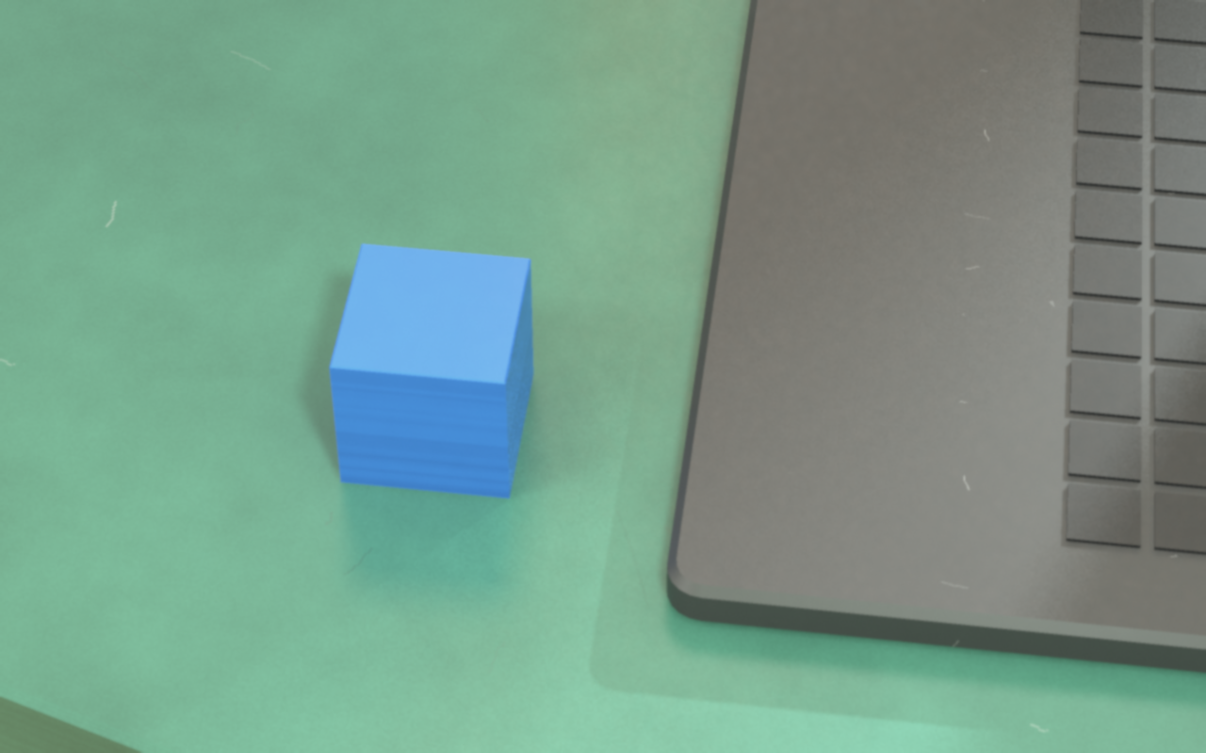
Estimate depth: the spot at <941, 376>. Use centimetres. 66.4
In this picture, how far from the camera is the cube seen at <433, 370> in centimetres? 62.9
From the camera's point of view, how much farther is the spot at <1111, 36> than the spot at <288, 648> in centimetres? 12.0
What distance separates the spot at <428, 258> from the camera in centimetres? 65.2
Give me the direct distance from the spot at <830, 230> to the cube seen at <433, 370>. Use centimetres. 11.9
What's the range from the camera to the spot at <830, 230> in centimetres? 69.7
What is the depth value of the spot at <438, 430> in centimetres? 64.0
